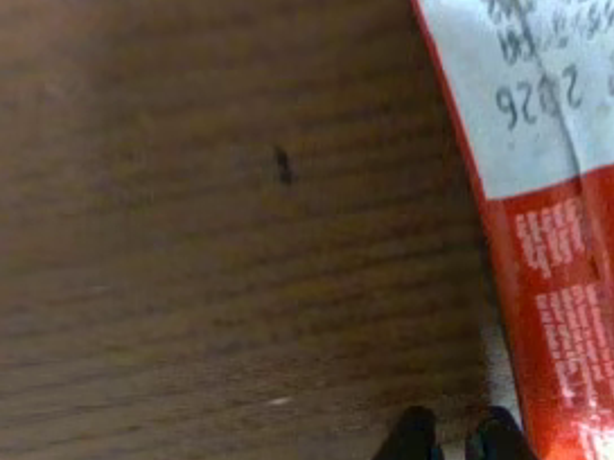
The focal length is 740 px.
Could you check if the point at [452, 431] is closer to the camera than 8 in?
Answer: yes
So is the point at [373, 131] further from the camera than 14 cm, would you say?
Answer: no
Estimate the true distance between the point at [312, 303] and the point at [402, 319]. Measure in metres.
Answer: 0.012 m or so.
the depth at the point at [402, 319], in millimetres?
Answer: I'd estimate 96 mm.
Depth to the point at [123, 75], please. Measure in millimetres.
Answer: 94 mm or so.
